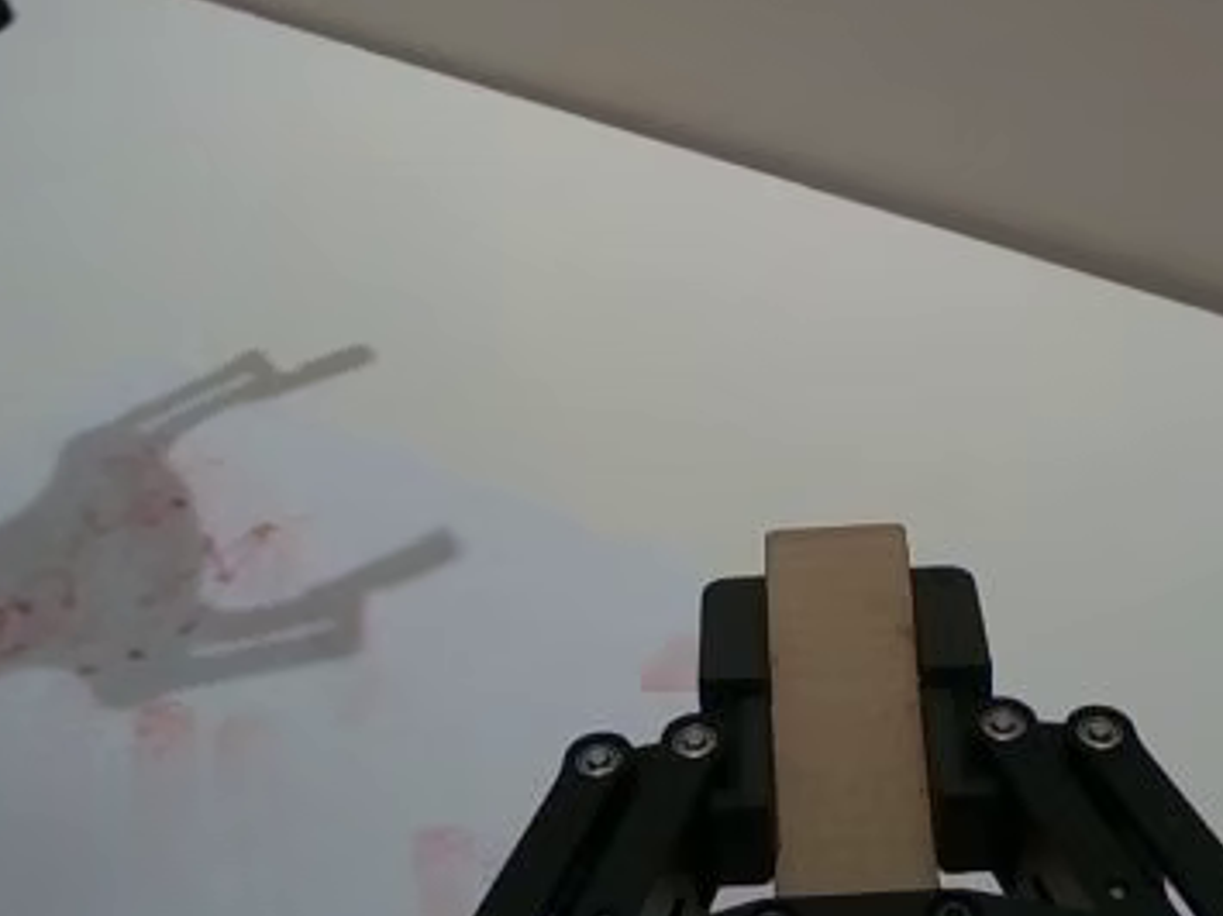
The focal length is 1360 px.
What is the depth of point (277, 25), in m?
0.547
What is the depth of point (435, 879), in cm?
27.2
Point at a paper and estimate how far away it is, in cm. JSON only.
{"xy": [153, 556], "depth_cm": 34.6}
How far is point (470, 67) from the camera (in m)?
0.523
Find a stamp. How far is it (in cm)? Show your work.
Location: (842, 748)
Edge pixels: (771, 714), (923, 706)
Size in the image = √((923 - 771)² + (714 - 706)²) = 152 px
Real size ≈ 1.7 cm
Distance = focal length × real size / size in the image = 1360 × 1.7 / 152 = 15.2 cm
